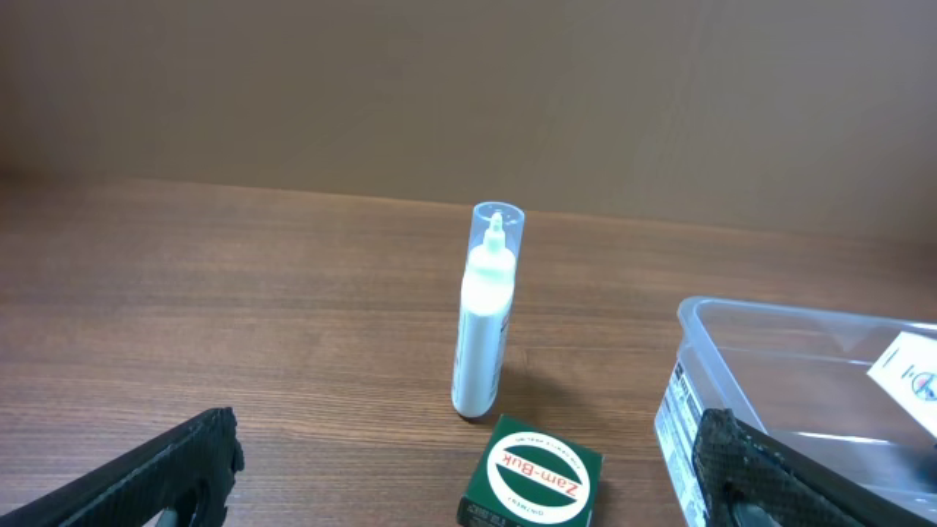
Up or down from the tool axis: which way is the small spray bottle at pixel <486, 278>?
For pointing at the small spray bottle at pixel <486, 278>, the required vertical shift in the end effector's frame is down.
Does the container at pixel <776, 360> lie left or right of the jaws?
Should be right.
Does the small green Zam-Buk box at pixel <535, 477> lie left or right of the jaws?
Should be right.
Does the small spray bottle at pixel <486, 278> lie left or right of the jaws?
Should be right.
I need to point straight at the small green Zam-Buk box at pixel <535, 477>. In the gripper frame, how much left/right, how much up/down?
Shift 3.6 cm to the right and 14.4 cm down.
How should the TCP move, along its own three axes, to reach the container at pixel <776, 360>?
Using the gripper's own axes, the move from the fingertips to the container at pixel <776, 360> is 20.0 cm to the right, 11.9 cm down and 17.8 cm forward.
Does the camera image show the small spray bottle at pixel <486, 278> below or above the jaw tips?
In the camera image, the small spray bottle at pixel <486, 278> is above the jaw tips.
